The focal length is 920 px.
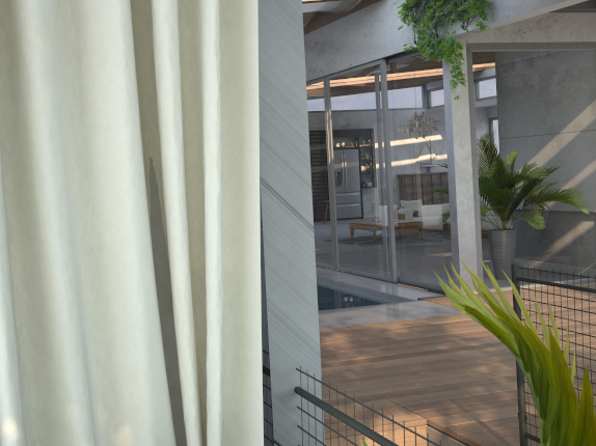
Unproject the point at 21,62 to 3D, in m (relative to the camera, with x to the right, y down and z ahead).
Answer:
(-0.59, -0.34, 1.94)

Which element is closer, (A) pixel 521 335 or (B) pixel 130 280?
(A) pixel 521 335

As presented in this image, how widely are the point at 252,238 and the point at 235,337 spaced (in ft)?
0.83

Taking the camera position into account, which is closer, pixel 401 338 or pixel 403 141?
pixel 401 338

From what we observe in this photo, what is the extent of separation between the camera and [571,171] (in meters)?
10.3

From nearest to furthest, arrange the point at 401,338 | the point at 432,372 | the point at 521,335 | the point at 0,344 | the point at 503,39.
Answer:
the point at 521,335 → the point at 0,344 → the point at 432,372 → the point at 401,338 → the point at 503,39

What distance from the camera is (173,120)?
2058mm

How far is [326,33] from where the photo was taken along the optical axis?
12725 mm

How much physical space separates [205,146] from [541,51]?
8.70 meters

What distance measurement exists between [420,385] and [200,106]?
13.5 feet

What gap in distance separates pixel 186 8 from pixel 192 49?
97mm

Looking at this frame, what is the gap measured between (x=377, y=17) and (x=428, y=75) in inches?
51.5

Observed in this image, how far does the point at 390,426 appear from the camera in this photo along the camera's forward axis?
507cm

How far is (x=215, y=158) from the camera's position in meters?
2.09

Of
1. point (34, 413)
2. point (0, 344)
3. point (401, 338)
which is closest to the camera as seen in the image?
point (0, 344)

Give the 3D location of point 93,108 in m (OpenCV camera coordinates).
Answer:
(-0.46, -0.26, 2.04)

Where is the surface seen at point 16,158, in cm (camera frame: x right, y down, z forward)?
(-62, -14, 200)

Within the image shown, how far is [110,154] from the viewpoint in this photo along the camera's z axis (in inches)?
79.8

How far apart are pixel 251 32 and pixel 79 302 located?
734 mm

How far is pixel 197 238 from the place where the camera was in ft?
7.24

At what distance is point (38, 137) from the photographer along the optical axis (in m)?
1.93

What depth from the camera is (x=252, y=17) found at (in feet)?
6.98

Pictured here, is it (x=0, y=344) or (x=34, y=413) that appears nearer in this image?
(x=0, y=344)
